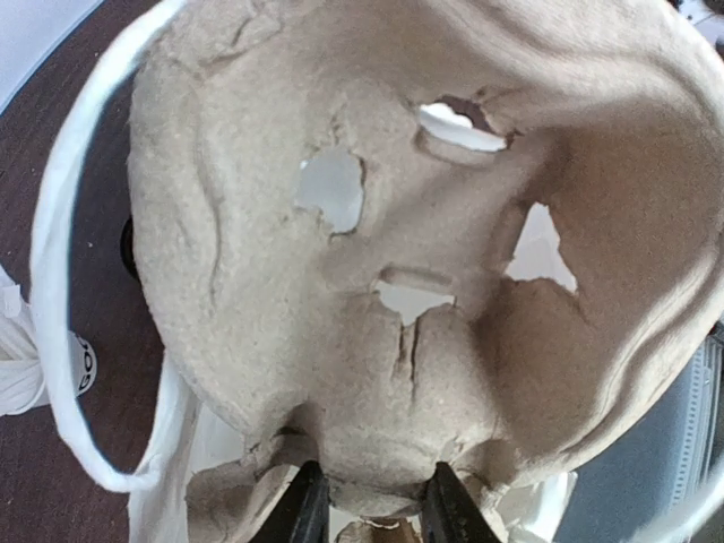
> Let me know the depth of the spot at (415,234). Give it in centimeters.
around 9.1 cm
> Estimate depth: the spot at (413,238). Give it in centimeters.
around 9.2 cm
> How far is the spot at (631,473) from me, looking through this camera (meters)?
around 0.406 m
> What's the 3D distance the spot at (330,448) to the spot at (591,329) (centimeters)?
around 6.2 cm
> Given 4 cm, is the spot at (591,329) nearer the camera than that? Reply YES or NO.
NO
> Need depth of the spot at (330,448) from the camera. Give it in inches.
around 3.1 in
